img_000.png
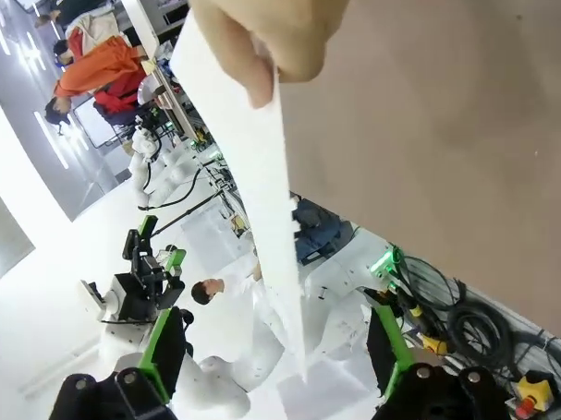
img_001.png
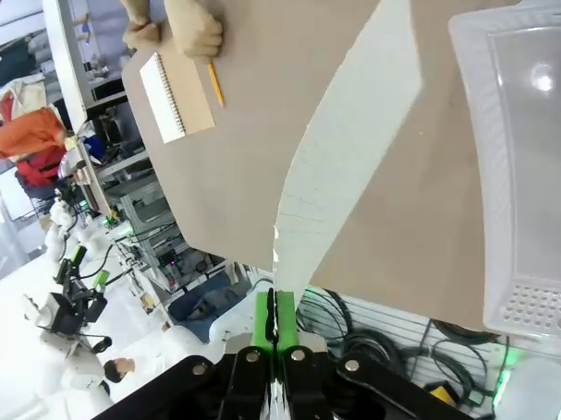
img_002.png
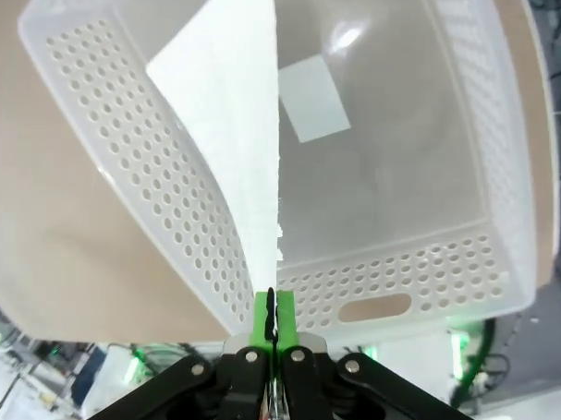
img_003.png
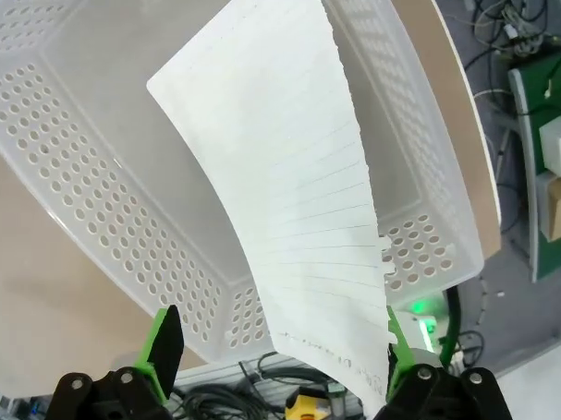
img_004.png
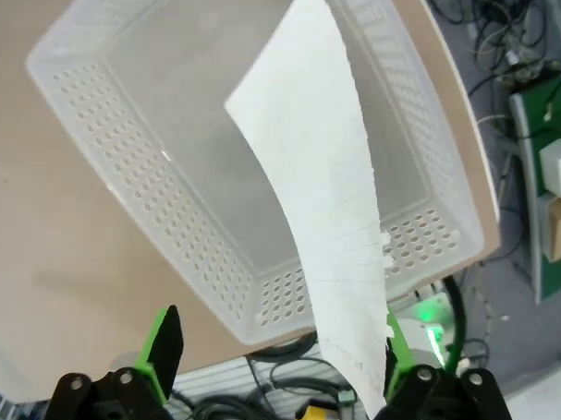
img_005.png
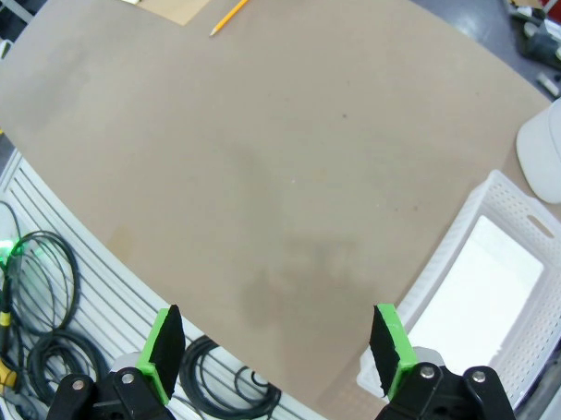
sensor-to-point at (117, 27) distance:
50.2 centimeters
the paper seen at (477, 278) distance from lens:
38.6 centimeters
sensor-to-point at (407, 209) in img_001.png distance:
39.5 centimeters
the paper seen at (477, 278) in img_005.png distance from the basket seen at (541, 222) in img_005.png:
11.5 centimeters
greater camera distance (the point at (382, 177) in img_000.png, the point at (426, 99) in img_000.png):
the point at (382, 177) in img_000.png
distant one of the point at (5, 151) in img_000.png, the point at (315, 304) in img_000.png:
the point at (5, 151) in img_000.png
